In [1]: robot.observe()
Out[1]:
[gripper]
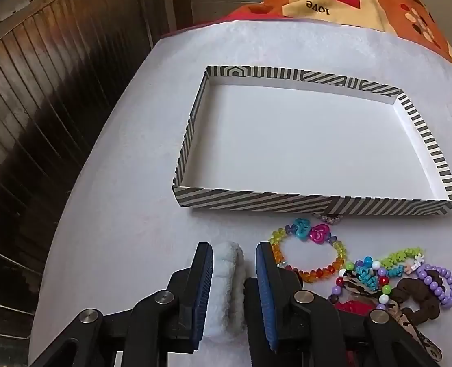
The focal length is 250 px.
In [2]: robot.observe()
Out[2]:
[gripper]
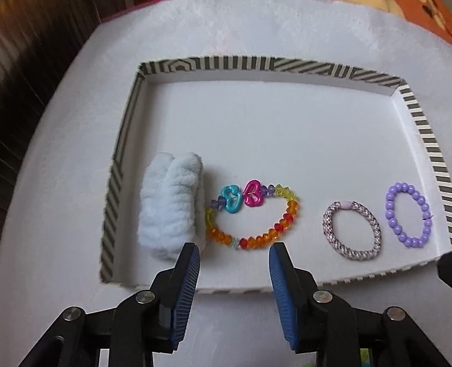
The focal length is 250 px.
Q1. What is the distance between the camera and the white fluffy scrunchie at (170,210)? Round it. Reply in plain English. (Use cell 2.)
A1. Its depth is about 7 inches.

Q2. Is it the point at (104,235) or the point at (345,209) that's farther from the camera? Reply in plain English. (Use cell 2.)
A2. The point at (345,209) is further.

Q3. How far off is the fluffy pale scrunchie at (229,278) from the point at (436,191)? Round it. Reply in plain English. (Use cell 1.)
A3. They're about 12 inches apart.

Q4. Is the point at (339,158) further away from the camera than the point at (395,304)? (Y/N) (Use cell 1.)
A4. Y

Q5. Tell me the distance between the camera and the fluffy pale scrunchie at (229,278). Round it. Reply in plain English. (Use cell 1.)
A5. It's 7 inches away.

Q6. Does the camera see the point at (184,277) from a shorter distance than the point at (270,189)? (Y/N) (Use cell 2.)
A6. Y

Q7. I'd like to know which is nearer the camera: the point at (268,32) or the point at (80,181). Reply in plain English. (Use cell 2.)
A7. I'd say the point at (80,181).

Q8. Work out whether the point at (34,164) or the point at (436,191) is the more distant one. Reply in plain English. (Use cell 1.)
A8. the point at (34,164)

